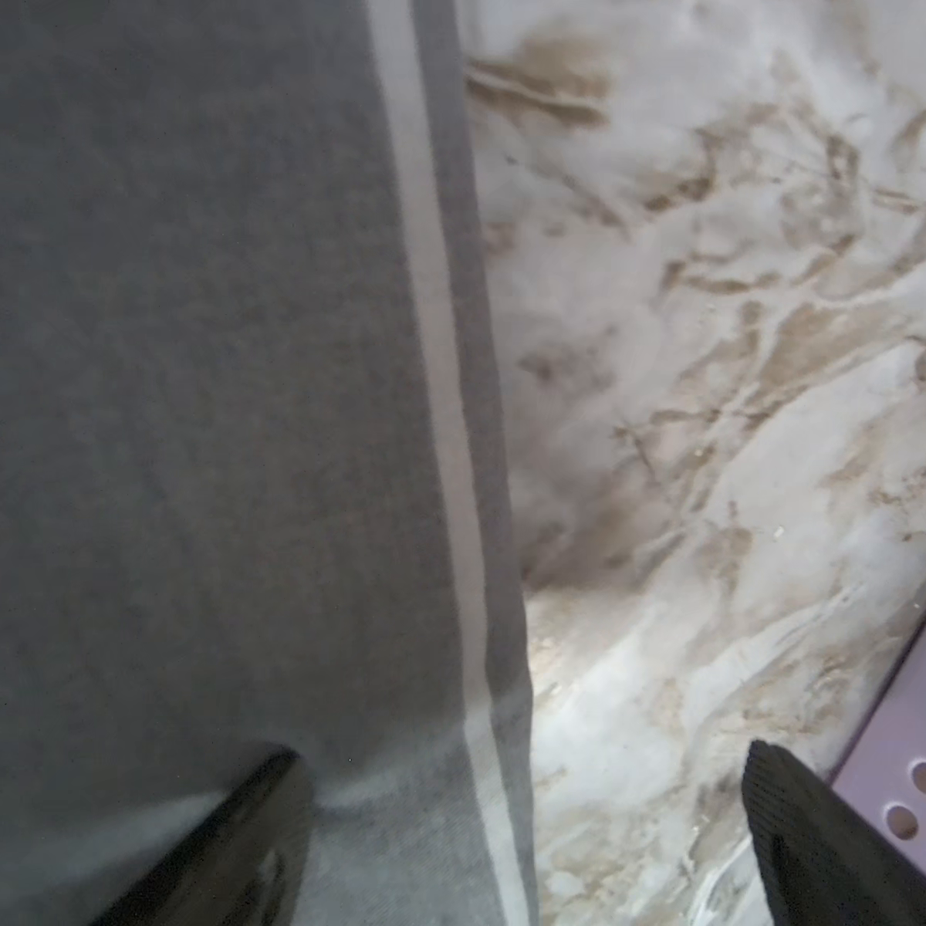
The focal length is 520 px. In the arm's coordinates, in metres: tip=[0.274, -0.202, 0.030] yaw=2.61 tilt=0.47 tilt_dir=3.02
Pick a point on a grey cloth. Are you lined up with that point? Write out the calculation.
Grey cloth: at (128, 561)
Where the gripper would land: (498, 705)
Gap right in the image ≈ -0.056 m
Gap up in the image ≈ 0.042 m
Image right, in the arm's axes = (cos(yaw), sin(yaw)) = (cos(2.61), sin(2.61)) = (-0.862, 0.507)
Image up, in the arm's axes = (-sin(yaw), cos(yaw)) = (-0.507, -0.862)
Move = gap right × image right + gap up × image up = -0.056 × (-0.862, 0.507) + 0.042 × (-0.507, -0.862) = (0.027, -0.065) m
New position = tip + move = (0.274, -0.202) + (0.027, -0.065) = (0.301, -0.267) m
Length of the move = √(0.027² + (-0.065)²) = 0.070 m
Lined up (within 0.02 m)? 0.070 ≥ 0.02, so no
